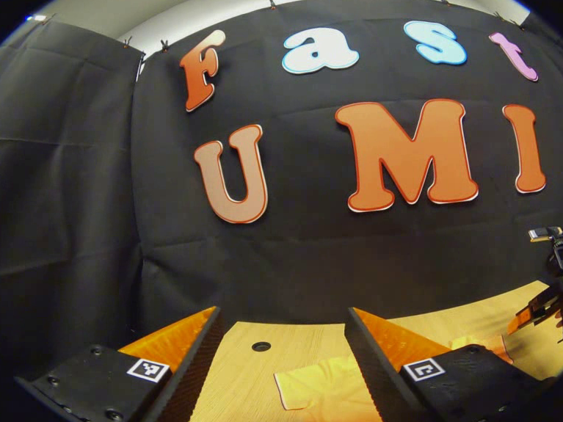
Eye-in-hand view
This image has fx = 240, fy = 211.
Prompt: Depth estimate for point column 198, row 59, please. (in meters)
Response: 0.754 m.

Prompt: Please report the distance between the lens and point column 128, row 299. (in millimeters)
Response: 677 mm.

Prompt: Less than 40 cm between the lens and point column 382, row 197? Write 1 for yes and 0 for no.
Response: 0

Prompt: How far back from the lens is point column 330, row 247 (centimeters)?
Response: 65.6 cm.

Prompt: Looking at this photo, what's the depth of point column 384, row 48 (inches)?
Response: 20.2 in.

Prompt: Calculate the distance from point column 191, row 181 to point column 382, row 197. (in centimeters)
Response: 60.4 cm.

